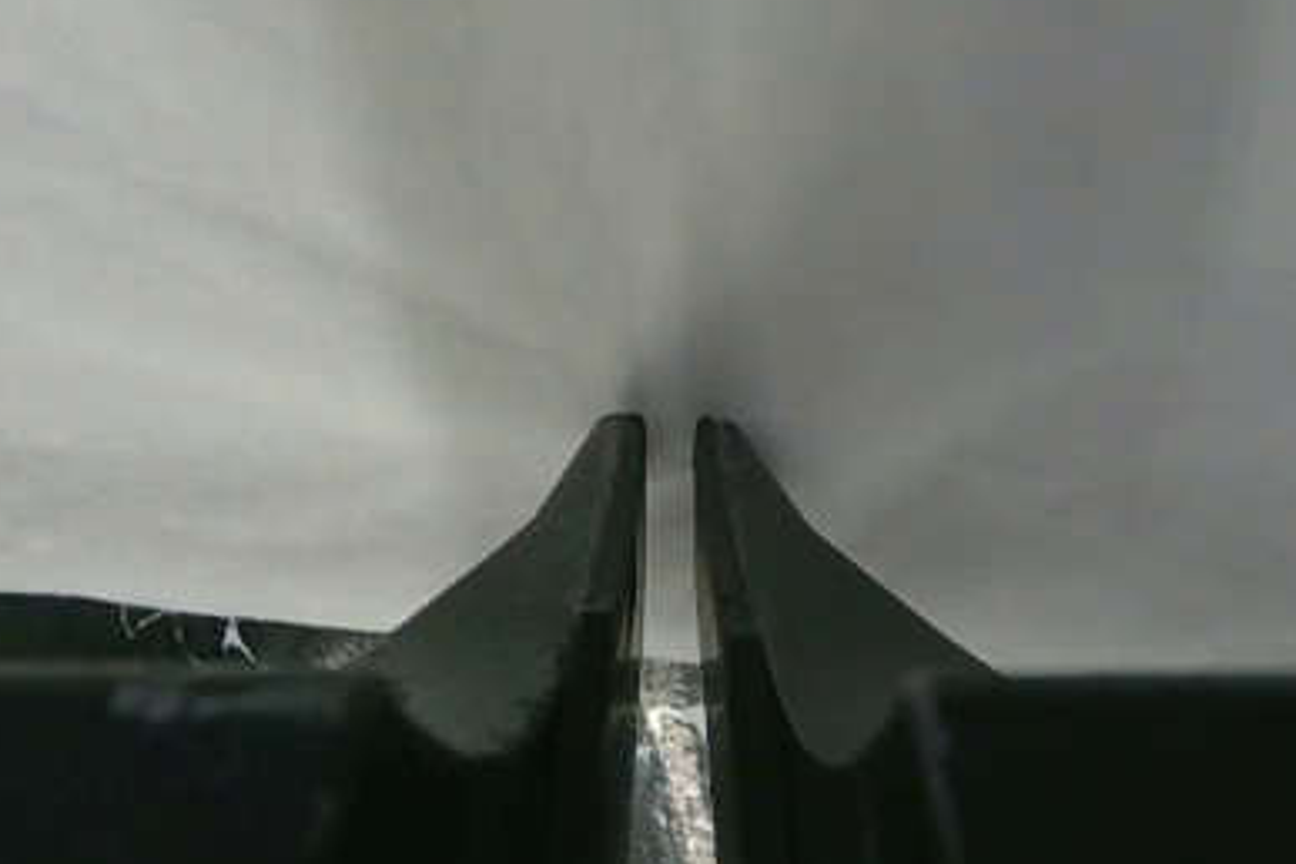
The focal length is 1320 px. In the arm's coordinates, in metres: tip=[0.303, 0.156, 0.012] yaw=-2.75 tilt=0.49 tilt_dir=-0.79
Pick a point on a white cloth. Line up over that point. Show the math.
White cloth: at (1053, 1)
Spot straight below the gripper: (672, 440)
Offset right in the image ≈ 0.037 m
Offset up in the image ≈ 0.053 m
Image right, in the arm's axes = (cos(yaw), sin(yaw)) = (cos(-2.75), sin(-2.75)) = (-0.924, -0.382)
Image up, in the arm's axes = (-sin(yaw), cos(yaw)) = (0.382, -0.924)
Move = offset right × image right + offset up × image up = 0.037 × (-0.924, -0.382) + 0.053 × (0.382, -0.924) = (-0.014, -0.063) m
New position = tip + move = (0.303, 0.156) + (-0.014, -0.063) = (0.289, 0.093) m
Distance to move = √((-0.014)² + (-0.063)²) = 0.065 m
Lined up before the move (within 0.02 m)? 0.065 ≥ 0.02, so no
